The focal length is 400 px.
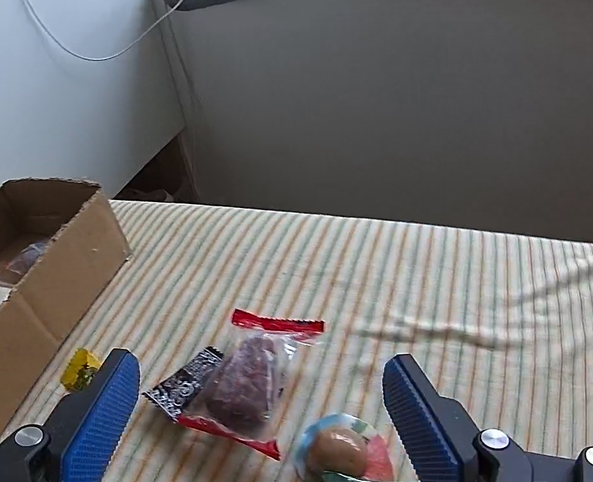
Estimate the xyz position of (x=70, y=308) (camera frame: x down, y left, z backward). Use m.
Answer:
(0.045, 0.151, -0.232)

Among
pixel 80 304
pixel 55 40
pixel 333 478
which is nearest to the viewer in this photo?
pixel 333 478

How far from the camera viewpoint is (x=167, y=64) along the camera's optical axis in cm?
70.1

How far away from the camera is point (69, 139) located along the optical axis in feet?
1.676

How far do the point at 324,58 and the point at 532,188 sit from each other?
1.441 feet

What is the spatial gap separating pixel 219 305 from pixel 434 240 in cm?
15.5

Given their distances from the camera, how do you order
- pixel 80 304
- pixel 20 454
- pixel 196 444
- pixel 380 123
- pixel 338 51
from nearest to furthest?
1. pixel 20 454
2. pixel 196 444
3. pixel 80 304
4. pixel 338 51
5. pixel 380 123

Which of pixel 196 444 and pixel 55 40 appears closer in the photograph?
pixel 196 444

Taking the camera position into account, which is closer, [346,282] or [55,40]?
[346,282]

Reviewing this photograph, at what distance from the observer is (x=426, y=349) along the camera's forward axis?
20.7 cm

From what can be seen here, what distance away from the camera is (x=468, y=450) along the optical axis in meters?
0.070

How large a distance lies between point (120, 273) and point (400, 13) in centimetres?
53.9

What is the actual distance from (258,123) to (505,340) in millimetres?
638

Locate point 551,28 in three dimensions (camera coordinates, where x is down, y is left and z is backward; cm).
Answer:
(-32.6, -40.1, -45.2)

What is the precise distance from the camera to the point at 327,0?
54.6 cm

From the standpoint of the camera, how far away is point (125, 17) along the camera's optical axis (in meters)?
0.565

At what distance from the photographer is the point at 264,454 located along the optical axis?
0.524 ft

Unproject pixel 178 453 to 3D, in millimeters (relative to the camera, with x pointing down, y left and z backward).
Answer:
(108, 58, -175)

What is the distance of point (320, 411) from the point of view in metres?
0.188

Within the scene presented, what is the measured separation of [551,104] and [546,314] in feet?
1.635

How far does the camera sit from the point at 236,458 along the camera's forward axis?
0.562ft

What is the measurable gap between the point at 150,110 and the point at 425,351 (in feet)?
2.170
